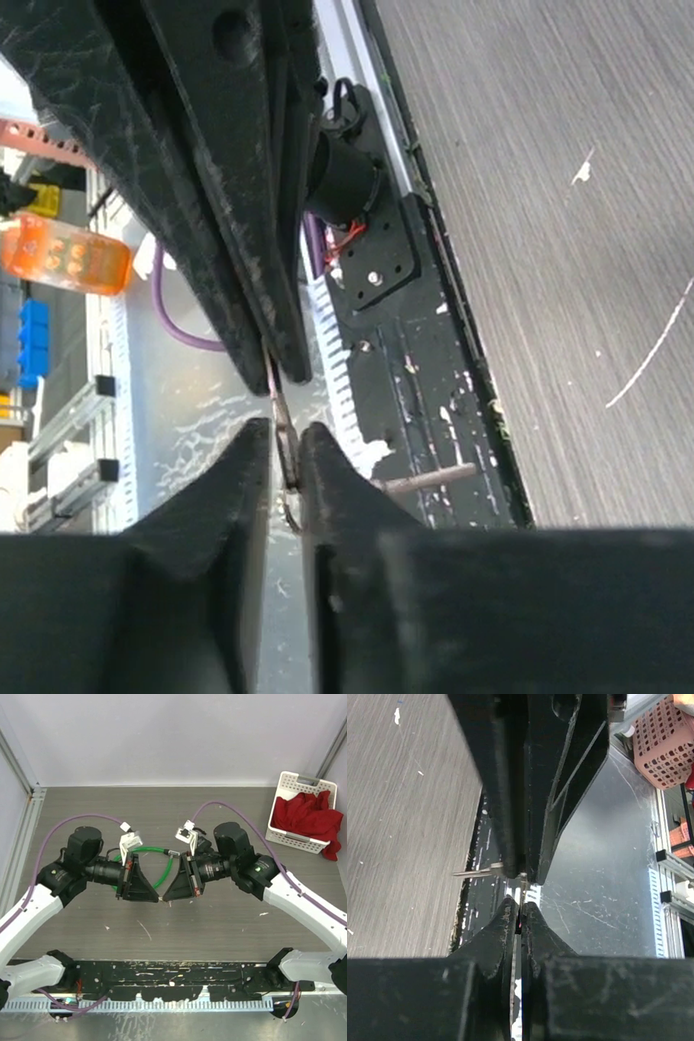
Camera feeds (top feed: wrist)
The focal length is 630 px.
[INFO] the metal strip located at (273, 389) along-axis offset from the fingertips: 7mm
